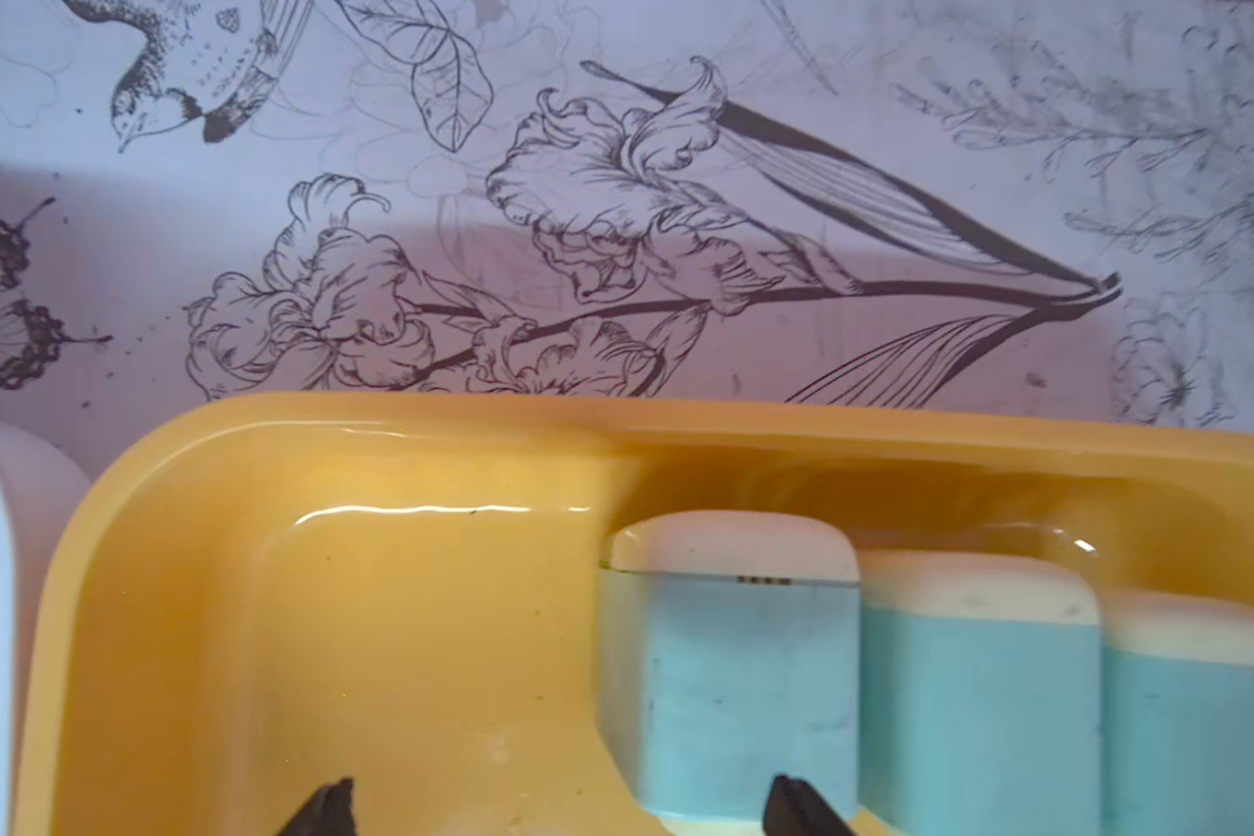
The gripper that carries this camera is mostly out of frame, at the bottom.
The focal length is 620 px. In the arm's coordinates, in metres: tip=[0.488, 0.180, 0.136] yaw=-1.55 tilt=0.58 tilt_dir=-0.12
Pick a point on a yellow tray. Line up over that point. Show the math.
Yellow tray: pixel (322, 587)
Where the gripper would land: (532, 665)
Error right in the image ~ -0.072 m
Error up in the image ~ 0.024 m
Image right, in the arm's axes = (cos(yaw), sin(yaw)) = (cos(-1.55), sin(-1.55)) = (0.021, -1.000)
Image up, in the arm's axes = (-sin(yaw), cos(yaw)) = (1.000, 0.021)
Move = error right * image right + error up * image up = -0.072 * (0.021, -1.000) + 0.024 * (1.000, 0.021) = (0.022, 0.073) m
Target = tip + move = (0.488, 0.180) + (0.022, 0.073) = (0.510, 0.253) m
Distance to move = sqrt(0.022**2 + 0.073**2) = 0.076 m
Lined up before moving (within 0.02 m)? 0.076 >= 0.02, so no
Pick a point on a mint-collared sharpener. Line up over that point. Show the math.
Mint-collared sharpener: pixel (728, 595)
Where the gripper would land: (532, 665)
Error right in the image ~ 0.041 m
Error up in the image ~ 0.029 m
Image right, in the arm's axes = (cos(yaw), sin(yaw)) = (cos(-1.55), sin(-1.55)) = (0.021, -1.000)
Image up, in the arm's axes = (-sin(yaw), cos(yaw)) = (1.000, 0.021)
Move = error right * image right + error up * image up = 0.041 * (0.021, -1.000) + 0.029 * (1.000, 0.021) = (0.030, -0.040) m
Target = tip + move = (0.488, 0.180) + (0.030, -0.040) = (0.518, 0.140) m
Distance to move = sqrt(0.030**2 + (-0.040)**2) = 0.050 m
Lined up before moving (within 0.02 m)? 0.050 >= 0.02, so no
